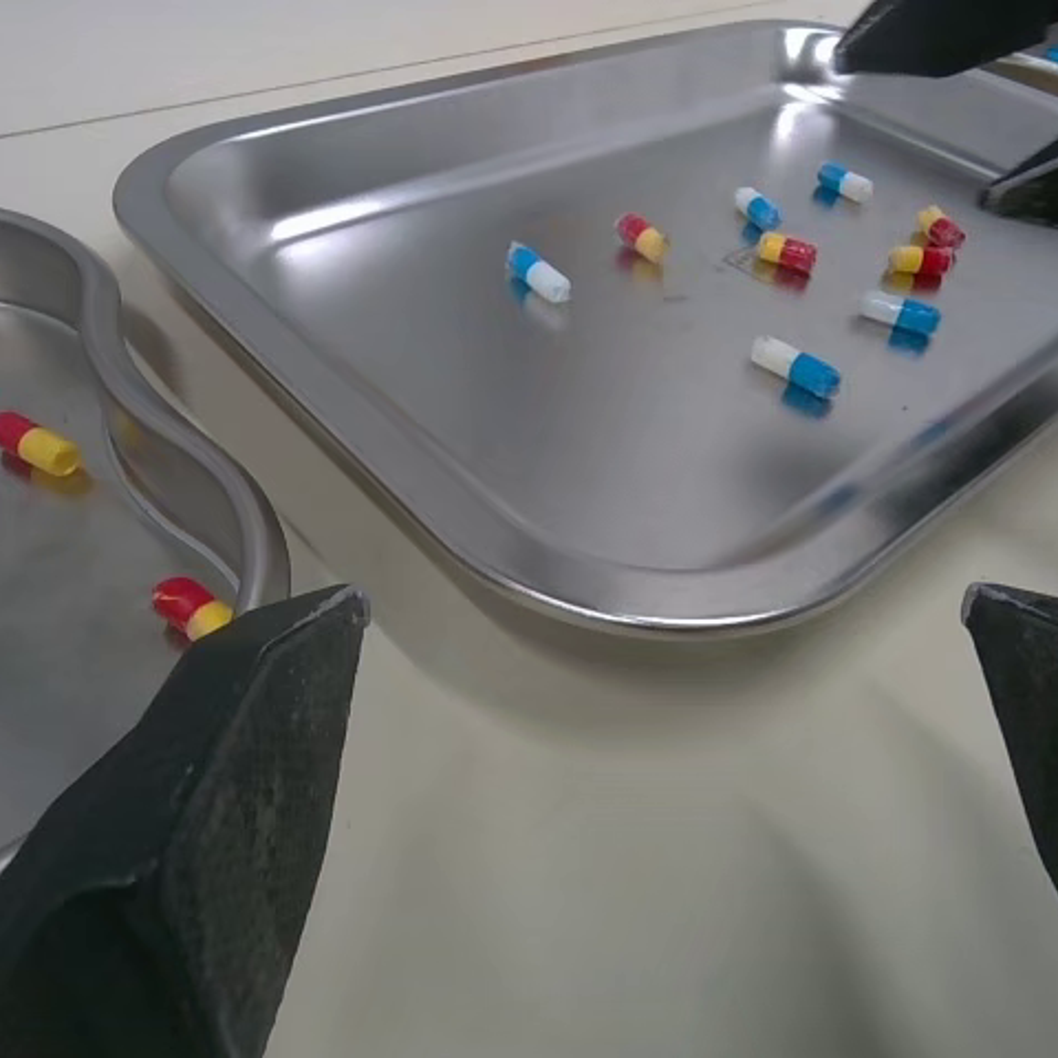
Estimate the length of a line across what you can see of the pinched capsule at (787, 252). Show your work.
Physical size ~ 1.8 cm
Opposite edges: (758, 243), (815, 261)
Size in the image = sqrt((815 - 758)**2 + (261 - 243)**2) = 60 px
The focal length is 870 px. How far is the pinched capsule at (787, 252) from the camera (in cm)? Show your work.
Depth = focal length * physical size / size in the image = 870 * 1.8 / 60 = 26.1 cm
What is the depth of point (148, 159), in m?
0.209
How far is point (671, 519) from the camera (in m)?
0.173
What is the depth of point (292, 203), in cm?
23.8
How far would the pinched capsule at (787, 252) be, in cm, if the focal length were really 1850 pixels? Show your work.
Depth = focal length * physical size / size in the image = 1850 * 1.8 / 60 = 55.5 cm
